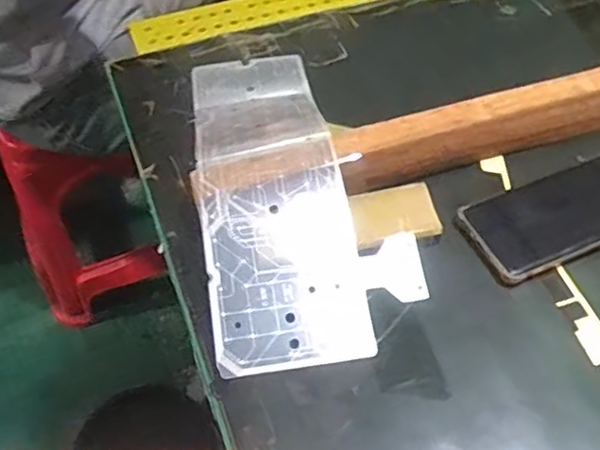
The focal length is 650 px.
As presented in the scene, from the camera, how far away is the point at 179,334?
1.344 meters

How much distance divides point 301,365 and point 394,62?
420 millimetres

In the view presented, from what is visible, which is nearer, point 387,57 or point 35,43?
point 387,57

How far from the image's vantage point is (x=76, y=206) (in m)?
1.175

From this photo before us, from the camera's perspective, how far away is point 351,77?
740mm

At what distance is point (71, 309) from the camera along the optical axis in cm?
128.9

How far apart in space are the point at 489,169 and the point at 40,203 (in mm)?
874

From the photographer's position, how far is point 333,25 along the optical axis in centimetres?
70.1

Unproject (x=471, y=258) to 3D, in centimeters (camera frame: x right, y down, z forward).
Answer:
(13.0, 2.5, 49.0)

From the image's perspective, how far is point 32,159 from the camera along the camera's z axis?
110.2cm

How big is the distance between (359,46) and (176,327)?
0.814 m

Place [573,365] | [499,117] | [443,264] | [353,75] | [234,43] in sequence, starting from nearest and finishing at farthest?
[573,365] → [443,264] → [499,117] → [234,43] → [353,75]

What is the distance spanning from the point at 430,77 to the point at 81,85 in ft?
1.600

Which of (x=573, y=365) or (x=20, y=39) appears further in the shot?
(x=20, y=39)

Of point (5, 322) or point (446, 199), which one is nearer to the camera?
point (446, 199)

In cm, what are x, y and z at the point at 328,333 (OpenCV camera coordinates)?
(2.0, 7.6, 45.3)

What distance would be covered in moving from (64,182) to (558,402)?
0.942 m

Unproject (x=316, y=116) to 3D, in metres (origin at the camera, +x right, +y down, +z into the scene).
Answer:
(0.014, -0.093, 0.555)

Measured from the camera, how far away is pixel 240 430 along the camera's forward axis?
1.363 ft

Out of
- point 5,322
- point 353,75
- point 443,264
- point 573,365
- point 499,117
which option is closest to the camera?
point 573,365

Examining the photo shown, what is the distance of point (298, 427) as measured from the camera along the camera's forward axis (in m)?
0.416

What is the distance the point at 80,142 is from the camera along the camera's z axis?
99.5 centimetres

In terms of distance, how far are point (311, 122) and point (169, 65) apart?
18.4cm
